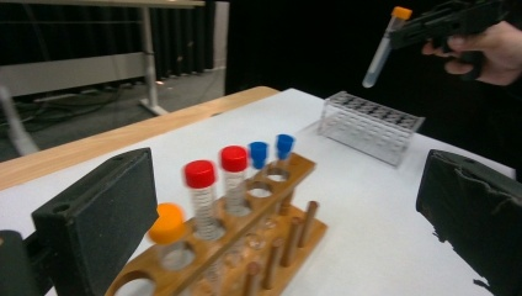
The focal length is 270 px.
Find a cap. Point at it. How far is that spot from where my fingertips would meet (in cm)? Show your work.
Where the fingertips would meet: at (285, 164), depth: about 11.2 cm
Cap: at (168, 230), depth: about 15.2 cm
Forward = object depth - fingertip depth = 15.2 - 11.2 = 4.0 cm
Right of the fingertips: about -6.3 cm
Down from the fingertips: about 4.0 cm
Distance = sqrt(forward^2 + right^2 + down^2) = sqrt(4.0^2 + (-6.3)^2 + 4.0^2) = 8.5 cm
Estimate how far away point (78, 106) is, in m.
1.79
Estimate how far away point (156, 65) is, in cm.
226.7
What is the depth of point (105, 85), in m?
2.02
